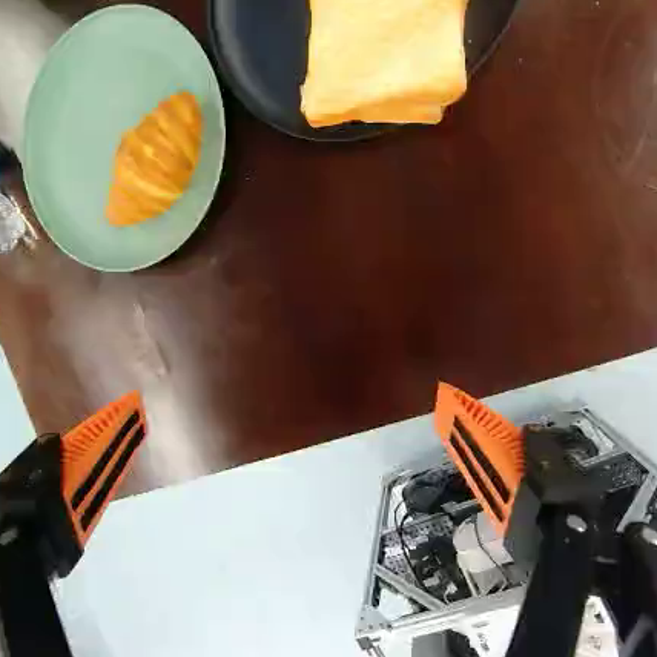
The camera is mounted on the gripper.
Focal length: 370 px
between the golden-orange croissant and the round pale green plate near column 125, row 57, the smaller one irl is the golden-orange croissant.
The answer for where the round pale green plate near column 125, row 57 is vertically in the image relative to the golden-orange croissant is up.
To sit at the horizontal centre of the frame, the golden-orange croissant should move right.
